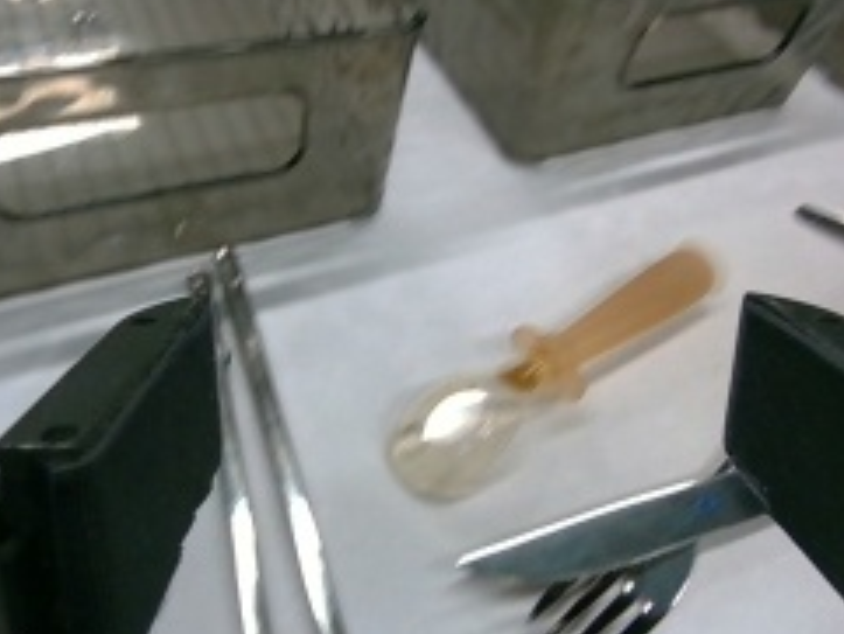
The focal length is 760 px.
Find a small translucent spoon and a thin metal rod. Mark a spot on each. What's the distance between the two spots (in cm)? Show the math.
Small translucent spoon: pixel (450, 439), depth ≈ 21.3 cm
Thin metal rod: pixel (229, 267), depth ≈ 23.6 cm
Offset across the image ≈ 8.3 cm
Depth offset = 23.6 − 21.3 = 2.3 cm
Distance = √(offset across the image² + depth offset²) = √(8.3² + 2.3²) = 8.6 cm
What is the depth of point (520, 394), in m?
0.22
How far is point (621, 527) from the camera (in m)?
0.20
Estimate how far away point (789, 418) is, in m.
0.09
